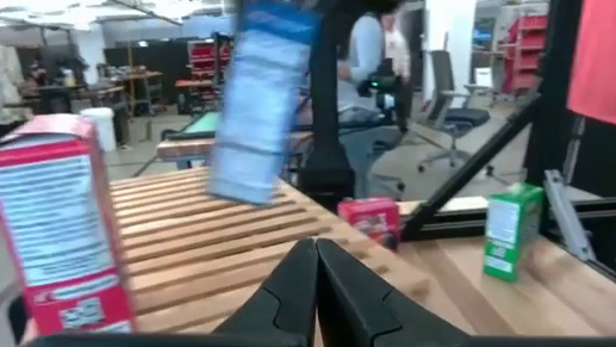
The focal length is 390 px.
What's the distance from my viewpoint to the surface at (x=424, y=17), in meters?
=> 4.782
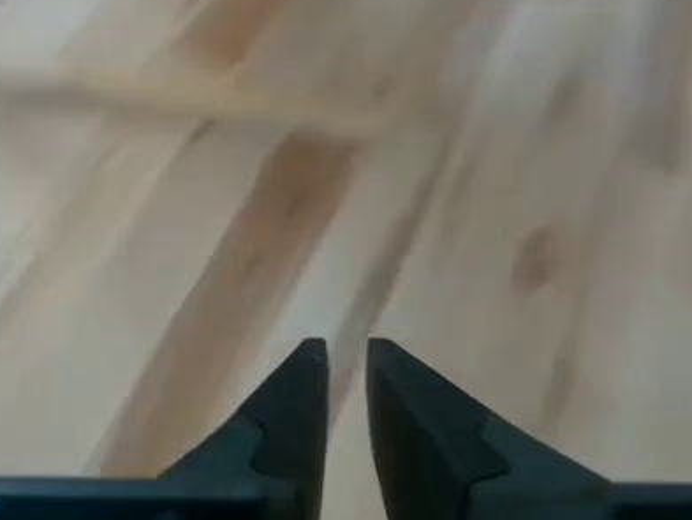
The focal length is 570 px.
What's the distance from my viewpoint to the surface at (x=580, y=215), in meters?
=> 0.329
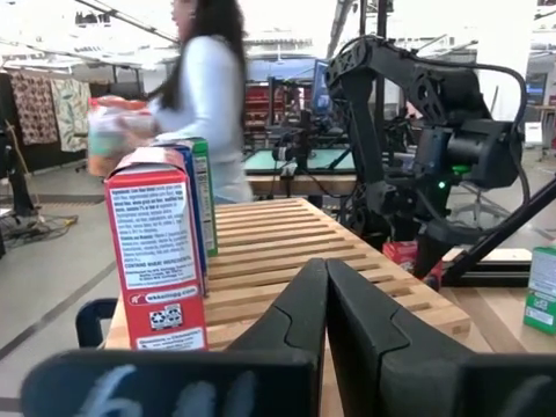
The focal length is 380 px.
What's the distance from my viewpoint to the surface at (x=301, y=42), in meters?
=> 4.969
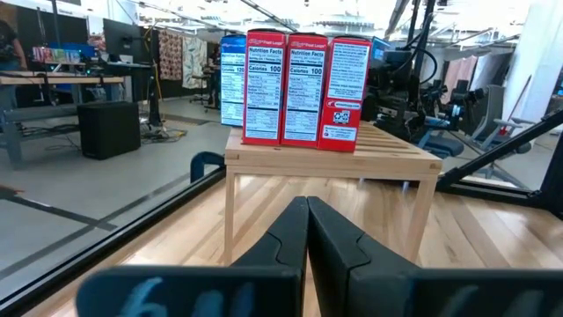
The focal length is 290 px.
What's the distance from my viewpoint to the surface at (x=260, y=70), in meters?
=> 0.296
